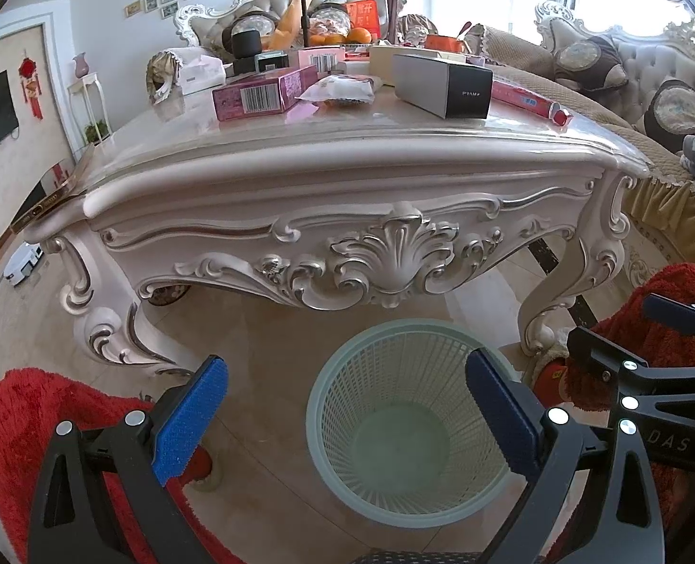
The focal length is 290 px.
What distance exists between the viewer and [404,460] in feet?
1.416

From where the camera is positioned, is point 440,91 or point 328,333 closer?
point 440,91

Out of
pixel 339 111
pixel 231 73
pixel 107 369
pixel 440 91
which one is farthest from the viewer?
pixel 231 73

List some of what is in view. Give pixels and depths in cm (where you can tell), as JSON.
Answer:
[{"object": "tissue box", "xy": [198, 71], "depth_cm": 40.1}, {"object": "red wrapper", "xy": [527, 99], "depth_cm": 21.2}, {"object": "ornate white table", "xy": [346, 182], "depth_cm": 20.5}, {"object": "grey-and-black box", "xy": [442, 85], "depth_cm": 14.9}, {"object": "pink box", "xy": [260, 92], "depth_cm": 17.3}, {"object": "pale green mesh wastebasket", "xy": [379, 358]}]

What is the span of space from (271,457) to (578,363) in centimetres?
50.8

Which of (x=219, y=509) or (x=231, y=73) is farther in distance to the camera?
(x=231, y=73)

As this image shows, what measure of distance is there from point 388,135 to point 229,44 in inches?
80.04

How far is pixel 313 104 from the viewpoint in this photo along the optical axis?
7.87 inches

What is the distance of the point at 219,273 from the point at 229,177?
0.128 metres

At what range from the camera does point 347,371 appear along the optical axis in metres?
0.354

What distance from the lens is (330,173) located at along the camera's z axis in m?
0.194

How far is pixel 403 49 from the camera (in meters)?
0.218

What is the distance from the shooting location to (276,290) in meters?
0.293

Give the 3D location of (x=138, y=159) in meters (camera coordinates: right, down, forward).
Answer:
(-0.157, -0.092, 0.166)

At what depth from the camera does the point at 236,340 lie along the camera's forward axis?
0.622m

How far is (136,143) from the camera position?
19.9cm

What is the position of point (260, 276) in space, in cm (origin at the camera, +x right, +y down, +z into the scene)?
(-8.5, -0.6, 28.0)

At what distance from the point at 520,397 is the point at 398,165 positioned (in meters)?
0.169
